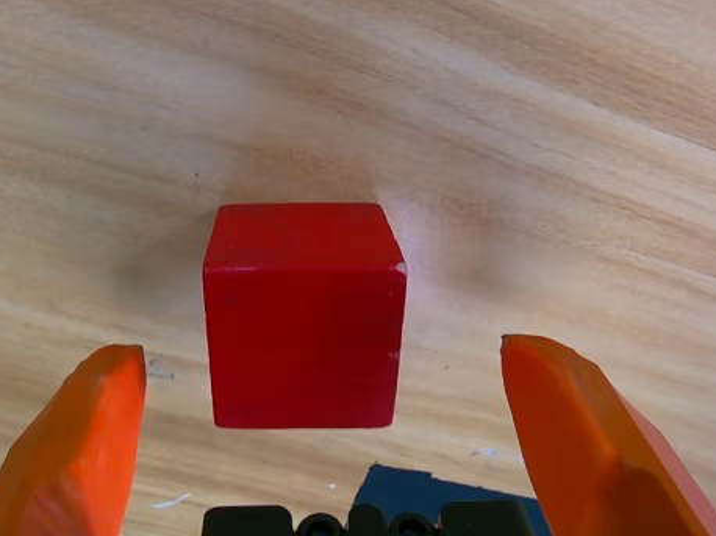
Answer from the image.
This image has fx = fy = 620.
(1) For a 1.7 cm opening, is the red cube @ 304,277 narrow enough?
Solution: No
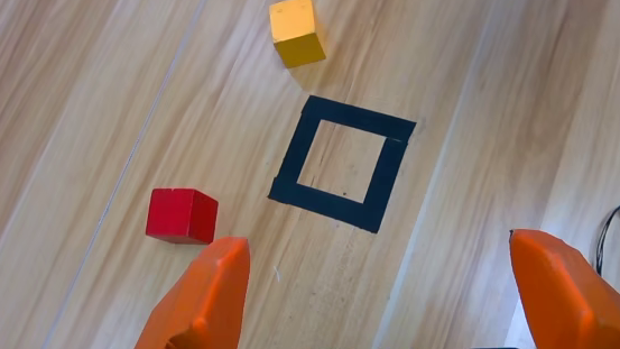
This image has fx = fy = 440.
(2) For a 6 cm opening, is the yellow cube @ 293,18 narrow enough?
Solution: Yes
